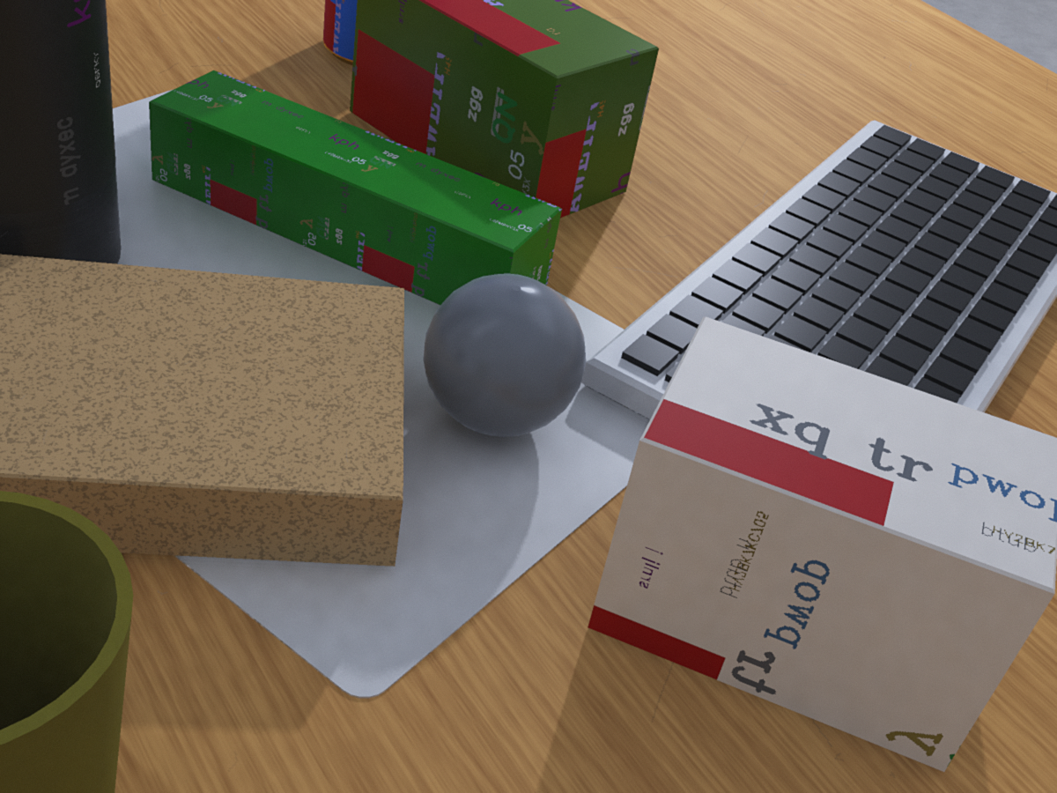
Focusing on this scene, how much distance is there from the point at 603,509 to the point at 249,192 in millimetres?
210

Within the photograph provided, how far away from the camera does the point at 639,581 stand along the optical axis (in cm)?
36.0

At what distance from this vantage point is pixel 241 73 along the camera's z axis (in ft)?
2.075

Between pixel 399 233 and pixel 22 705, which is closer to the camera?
pixel 22 705

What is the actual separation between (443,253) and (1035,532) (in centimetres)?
24.7

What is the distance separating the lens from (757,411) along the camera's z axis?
0.348m

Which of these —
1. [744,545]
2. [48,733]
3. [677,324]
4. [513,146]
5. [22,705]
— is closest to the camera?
[48,733]

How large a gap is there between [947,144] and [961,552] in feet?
1.447

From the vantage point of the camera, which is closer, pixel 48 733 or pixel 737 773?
pixel 48 733

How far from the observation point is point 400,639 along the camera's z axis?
14.36 inches

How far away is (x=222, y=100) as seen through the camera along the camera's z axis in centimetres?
52.4

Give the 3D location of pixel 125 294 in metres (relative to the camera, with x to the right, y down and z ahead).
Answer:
(-0.138, -0.035, 0.423)

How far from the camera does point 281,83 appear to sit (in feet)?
2.070

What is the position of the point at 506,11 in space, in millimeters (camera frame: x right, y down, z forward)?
(-10, -173, 555)

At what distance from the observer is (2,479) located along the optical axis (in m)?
0.351

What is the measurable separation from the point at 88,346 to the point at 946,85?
571mm

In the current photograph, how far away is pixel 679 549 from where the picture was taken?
0.348 m
